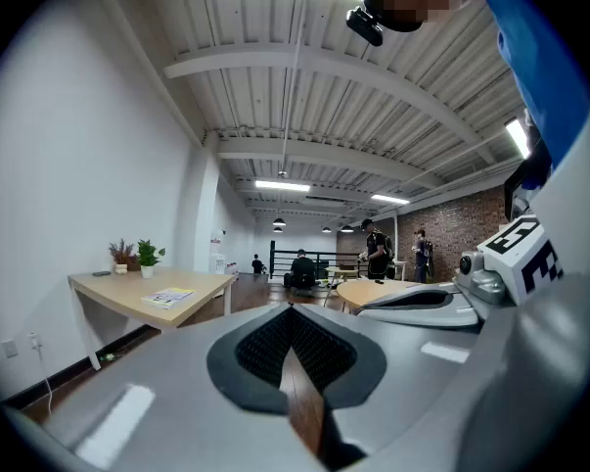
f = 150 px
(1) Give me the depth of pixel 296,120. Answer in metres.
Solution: About 1.98 meters.
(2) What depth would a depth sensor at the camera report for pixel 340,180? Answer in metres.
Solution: 4.07 meters.
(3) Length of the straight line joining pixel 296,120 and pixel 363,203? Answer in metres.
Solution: About 4.02 meters.
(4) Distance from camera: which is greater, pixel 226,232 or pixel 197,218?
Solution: Pixel 226,232 is more distant.
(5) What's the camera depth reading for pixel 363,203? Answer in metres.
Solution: The camera is 5.08 meters from pixel 363,203.
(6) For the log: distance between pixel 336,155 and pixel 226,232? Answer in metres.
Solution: They're about 3.42 meters apart.
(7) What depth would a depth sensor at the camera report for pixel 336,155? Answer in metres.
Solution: Somewhere near 2.49 meters.
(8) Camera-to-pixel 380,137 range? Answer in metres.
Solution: Its depth is about 2.18 meters.
